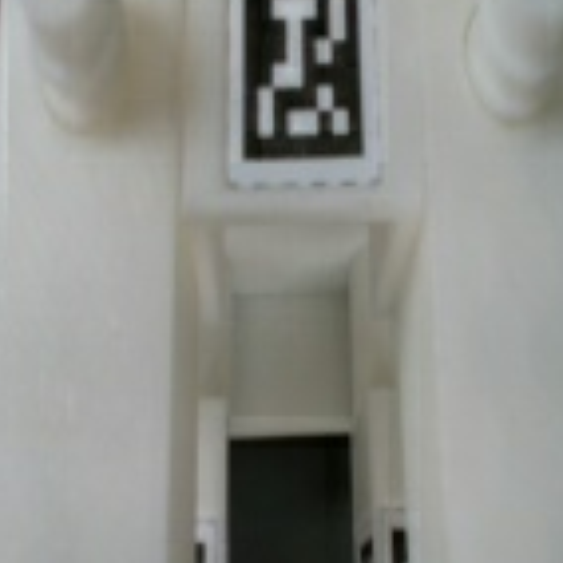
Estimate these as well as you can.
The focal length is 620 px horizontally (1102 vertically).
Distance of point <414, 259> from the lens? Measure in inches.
4.0 inches or so.
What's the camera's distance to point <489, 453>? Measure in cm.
Around 9.1 centimeters.
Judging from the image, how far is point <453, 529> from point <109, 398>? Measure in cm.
They're about 5.1 centimeters apart.
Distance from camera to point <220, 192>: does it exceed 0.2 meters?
no
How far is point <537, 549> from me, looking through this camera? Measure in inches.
Close to 3.4 inches.
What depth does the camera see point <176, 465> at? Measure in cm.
Somewhere near 9.3 centimeters.
